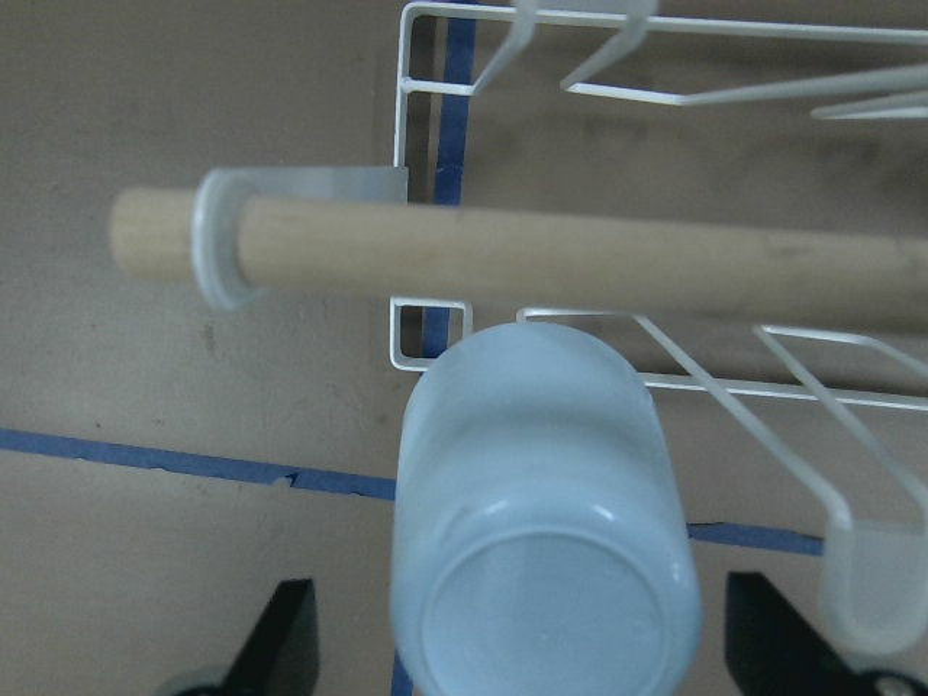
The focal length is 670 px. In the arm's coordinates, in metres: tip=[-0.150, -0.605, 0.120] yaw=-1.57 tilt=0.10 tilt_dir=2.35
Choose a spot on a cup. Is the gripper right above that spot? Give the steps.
Cup: pixel (545, 580)
Spot straight below the gripper: (516, 590)
Error right in the picture ≈ 0.005 m
Error up in the picture ≈ 0.025 m
Picture right, in the arm's axes = (cos(yaw), sin(yaw)) = (cos(-1.57), sin(-1.57)) = (0.001, -1.000)
Picture up, in the arm's axes = (-sin(yaw), cos(yaw)) = (1.000, 0.001)
Move = error right × picture right + error up × picture up = 0.005 × (0.001, -1.000) + 0.025 × (1.000, 0.001) = (0.025, -0.005) m
Goal = tip + move = (-0.150, -0.605) + (0.025, -0.005) = (-0.125, -0.610) m
Length of the move = √(0.025² + (-0.005)²) = 0.025 m
Lined up (within 0.02 m)? 0.025 ≥ 0.02, so no
